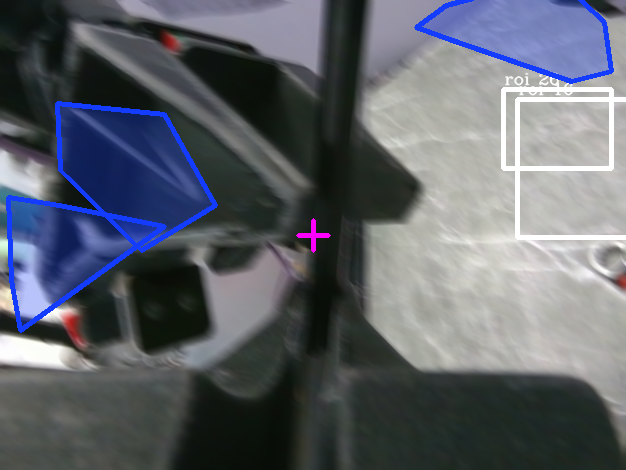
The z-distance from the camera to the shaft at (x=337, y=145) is 4 inches.
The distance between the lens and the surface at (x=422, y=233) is 21 inches.
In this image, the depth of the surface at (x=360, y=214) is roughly 6 inches.
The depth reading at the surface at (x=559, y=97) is 18 inches.
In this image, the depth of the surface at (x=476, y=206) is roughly 19 inches.
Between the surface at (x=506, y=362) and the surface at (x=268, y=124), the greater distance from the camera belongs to the surface at (x=506, y=362).
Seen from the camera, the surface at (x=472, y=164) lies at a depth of 20 inches.
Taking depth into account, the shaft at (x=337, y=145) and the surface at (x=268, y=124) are 3 inches apart.
